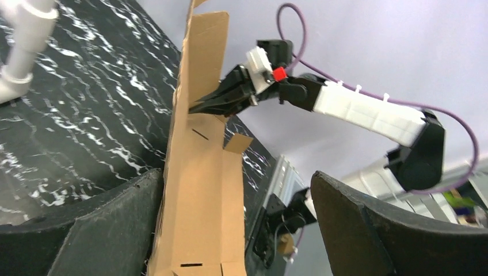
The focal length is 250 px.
<question>How far apart are the jaw tips and the white plastic pipe located at (33, 14)?</question>
<answer>approximately 31.2 centimeters</answer>
<question>What's the approach-axis offset to the cardboard located at (202, 161) from the fingertips?</question>
<answer>approximately 22.1 centimeters</answer>
<question>How far across, left or right, is the cardboard located at (202, 161) from the jaws?</question>
<answer>7.6 centimeters to the left</answer>
